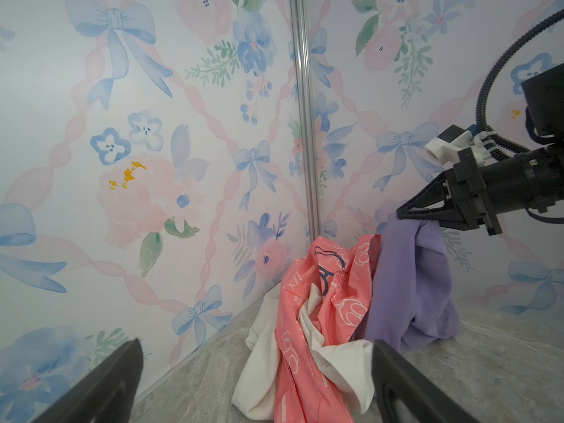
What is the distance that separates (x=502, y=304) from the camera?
646 millimetres

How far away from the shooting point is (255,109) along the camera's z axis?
65.8 cm

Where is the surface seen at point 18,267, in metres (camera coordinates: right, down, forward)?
(-0.399, 0.079, 0.310)

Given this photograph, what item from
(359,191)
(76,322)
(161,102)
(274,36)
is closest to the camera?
(76,322)

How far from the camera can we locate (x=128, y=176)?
42.4 centimetres

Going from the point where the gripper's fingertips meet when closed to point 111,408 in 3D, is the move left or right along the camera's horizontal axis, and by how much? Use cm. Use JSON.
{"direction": "left", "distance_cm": 4.3}

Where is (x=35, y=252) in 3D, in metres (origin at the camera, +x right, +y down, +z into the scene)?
(-0.386, 0.060, 0.325)

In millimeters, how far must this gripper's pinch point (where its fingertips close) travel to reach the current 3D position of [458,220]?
327

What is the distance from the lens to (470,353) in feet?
1.624

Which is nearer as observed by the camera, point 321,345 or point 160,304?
point 321,345

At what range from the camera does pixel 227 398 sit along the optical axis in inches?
17.02

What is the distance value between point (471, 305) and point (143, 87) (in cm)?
85.4

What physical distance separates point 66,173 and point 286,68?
24.96 inches

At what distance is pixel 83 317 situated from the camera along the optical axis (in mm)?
378

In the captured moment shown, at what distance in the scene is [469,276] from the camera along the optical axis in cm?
67.4

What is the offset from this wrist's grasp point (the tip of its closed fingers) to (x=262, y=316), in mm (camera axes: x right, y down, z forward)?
(-39, 190, 483)

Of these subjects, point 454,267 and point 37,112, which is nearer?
point 37,112

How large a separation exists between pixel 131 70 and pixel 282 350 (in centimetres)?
56.4

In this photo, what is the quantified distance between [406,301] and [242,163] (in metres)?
0.467

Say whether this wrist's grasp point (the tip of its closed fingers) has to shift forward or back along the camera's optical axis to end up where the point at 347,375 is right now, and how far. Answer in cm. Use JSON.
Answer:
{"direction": "forward", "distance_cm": 26.4}

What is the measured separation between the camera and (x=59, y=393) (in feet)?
1.166

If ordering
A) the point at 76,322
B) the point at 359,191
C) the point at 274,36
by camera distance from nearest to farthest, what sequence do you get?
the point at 76,322
the point at 274,36
the point at 359,191

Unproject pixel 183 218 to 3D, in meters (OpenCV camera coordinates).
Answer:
(-0.228, 0.014, 0.519)

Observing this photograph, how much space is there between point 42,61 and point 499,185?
0.636 meters

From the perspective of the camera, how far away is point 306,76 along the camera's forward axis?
0.768m

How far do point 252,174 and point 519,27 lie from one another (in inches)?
23.28

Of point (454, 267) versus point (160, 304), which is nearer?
point (160, 304)
